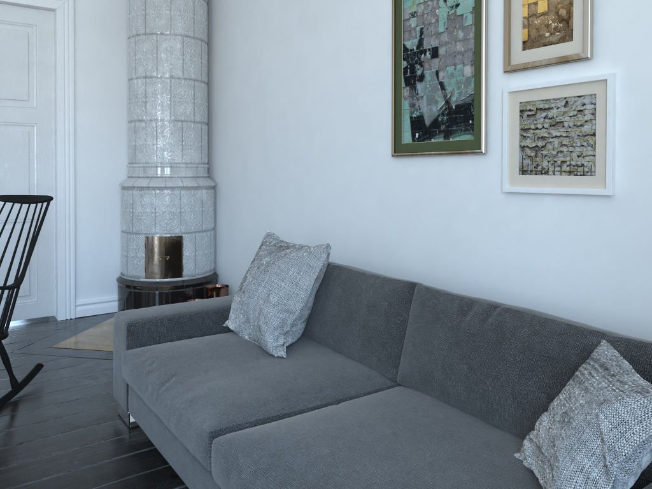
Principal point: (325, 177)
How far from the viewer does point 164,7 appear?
408cm

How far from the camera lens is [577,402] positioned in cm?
127

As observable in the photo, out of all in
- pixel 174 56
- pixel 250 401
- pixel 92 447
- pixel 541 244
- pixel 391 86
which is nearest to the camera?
pixel 250 401

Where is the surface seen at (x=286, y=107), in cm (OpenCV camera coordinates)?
(-25, -45, 356)

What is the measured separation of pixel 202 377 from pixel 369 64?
5.55ft

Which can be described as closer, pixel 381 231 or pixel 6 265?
pixel 381 231

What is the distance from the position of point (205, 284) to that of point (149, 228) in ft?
1.96

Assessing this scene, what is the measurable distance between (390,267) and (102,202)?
269 centimetres

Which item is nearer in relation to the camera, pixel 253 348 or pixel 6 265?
pixel 253 348

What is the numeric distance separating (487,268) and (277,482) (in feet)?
4.06

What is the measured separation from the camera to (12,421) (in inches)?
101

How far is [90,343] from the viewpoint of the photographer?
12.1ft

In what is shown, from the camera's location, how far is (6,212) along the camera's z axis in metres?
4.11

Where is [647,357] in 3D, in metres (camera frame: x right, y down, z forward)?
(0.81, 0.45, 1.41)

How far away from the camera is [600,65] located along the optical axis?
1.89m

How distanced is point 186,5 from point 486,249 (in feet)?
9.74

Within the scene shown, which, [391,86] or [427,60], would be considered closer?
[427,60]

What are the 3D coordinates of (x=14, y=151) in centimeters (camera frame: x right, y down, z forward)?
(-230, -19, 413)

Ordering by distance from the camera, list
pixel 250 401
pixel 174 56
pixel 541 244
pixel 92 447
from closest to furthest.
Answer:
pixel 250 401
pixel 541 244
pixel 92 447
pixel 174 56

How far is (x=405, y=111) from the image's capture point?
2668 mm

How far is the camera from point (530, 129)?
211cm

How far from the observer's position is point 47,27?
425 centimetres

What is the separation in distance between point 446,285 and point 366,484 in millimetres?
1226
